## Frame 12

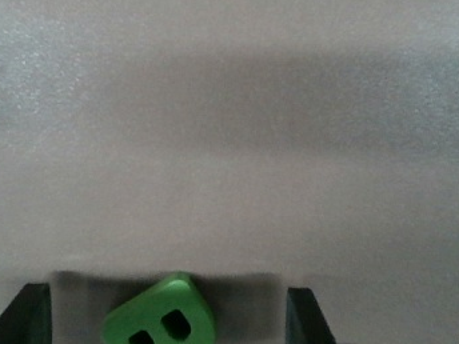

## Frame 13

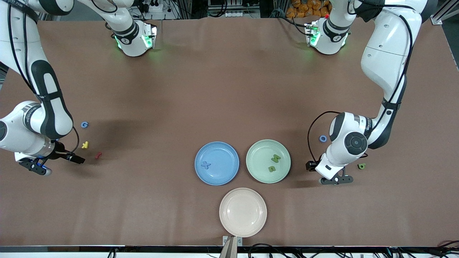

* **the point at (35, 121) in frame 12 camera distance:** 0.152 m
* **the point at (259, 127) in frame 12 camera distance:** 0.155 m
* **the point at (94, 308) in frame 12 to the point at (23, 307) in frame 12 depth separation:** 0.024 m
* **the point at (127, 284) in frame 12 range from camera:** 0.162 m
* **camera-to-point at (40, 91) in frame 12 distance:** 0.150 m
